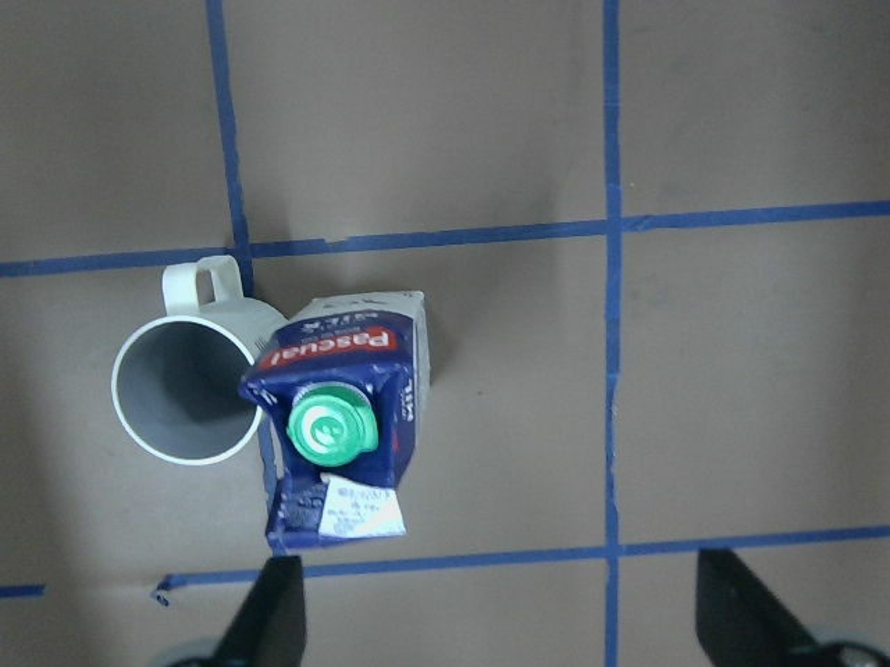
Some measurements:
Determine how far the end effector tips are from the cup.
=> Approximately 312 millimeters
